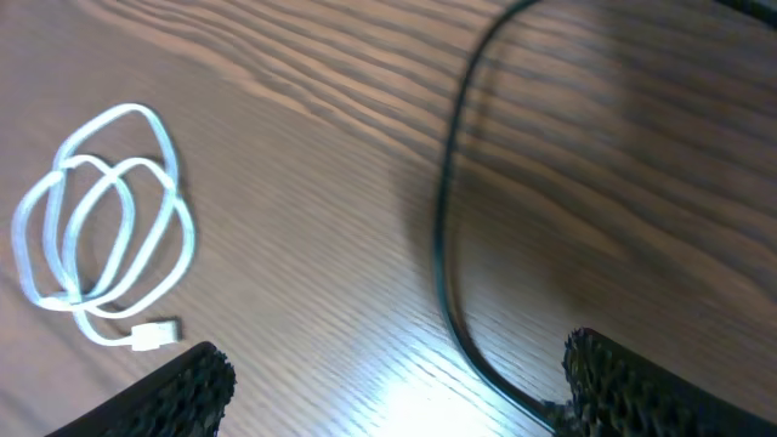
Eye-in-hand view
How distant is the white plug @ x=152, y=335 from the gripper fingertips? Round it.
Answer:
18 centimeters
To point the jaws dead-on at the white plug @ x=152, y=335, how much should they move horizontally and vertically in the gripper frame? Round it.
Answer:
left 13 centimeters; down 8 centimeters
